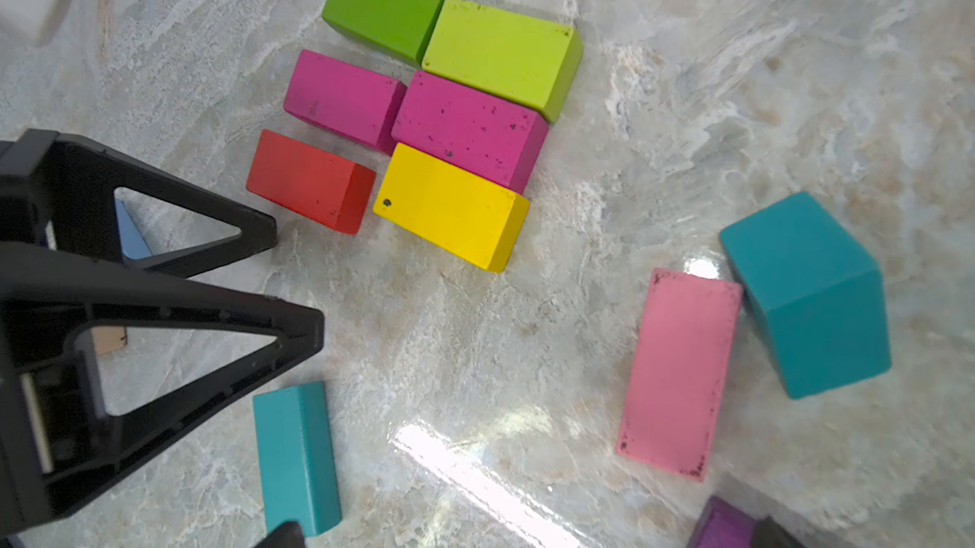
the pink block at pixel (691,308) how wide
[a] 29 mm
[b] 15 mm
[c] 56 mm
a
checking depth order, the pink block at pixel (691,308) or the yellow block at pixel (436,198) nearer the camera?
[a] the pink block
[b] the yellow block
a
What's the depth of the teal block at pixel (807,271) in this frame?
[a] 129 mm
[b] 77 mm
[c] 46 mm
a
